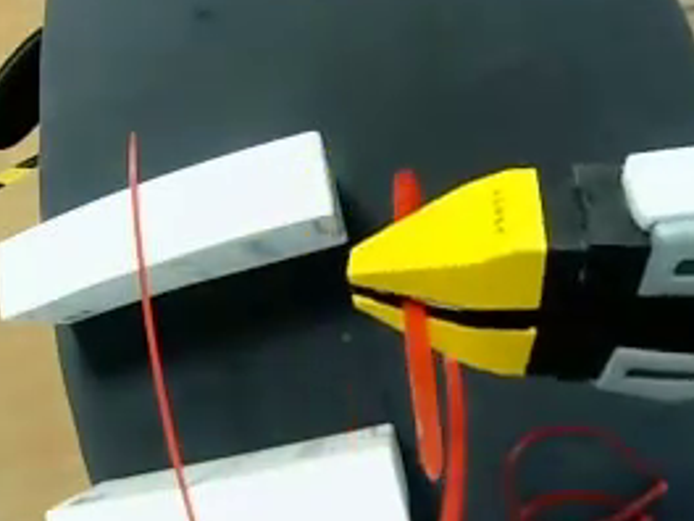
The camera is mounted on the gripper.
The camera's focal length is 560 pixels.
Find the real distance, not the image one, between the spot at pixel (448, 124) and the spot at pixel (371, 167). No need to be exact. Write numbers in words.

Eight centimetres

camera to the spot at pixel (511, 306) distance pls
No need to be exact. Write numbers in words.

Twelve centimetres

How far does the spot at pixel (448, 124) lie from the point of view of this shot? No need to be exact. Write numbers in words.

Forty-nine centimetres

